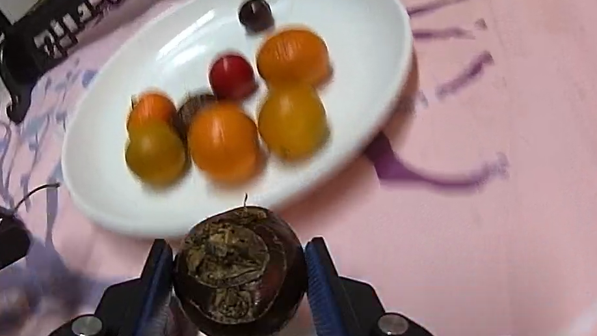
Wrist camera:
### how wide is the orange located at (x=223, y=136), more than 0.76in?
yes

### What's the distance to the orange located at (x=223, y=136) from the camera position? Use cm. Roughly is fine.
about 20cm

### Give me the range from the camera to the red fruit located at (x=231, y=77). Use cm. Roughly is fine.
about 25cm

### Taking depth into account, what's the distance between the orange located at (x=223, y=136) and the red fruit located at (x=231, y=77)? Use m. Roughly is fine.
about 0.07m

